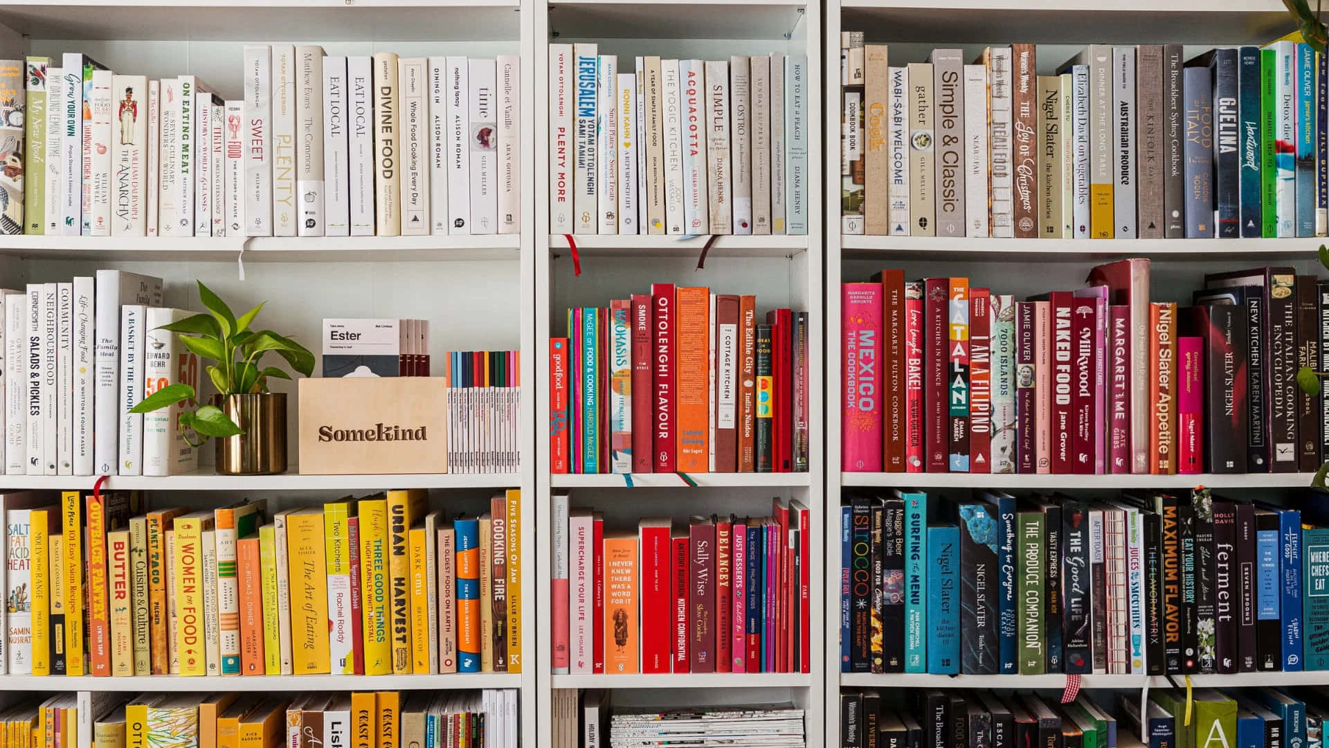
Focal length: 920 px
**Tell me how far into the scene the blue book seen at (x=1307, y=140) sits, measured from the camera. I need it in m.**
1.336

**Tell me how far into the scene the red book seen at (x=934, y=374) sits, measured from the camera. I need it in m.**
1.324

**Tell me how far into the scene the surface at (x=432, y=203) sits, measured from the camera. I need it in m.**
1.344

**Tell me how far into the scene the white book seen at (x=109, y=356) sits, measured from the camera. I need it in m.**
1.329

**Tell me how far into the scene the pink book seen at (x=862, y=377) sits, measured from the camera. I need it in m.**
1.328

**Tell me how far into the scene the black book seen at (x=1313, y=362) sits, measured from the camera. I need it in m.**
1.324

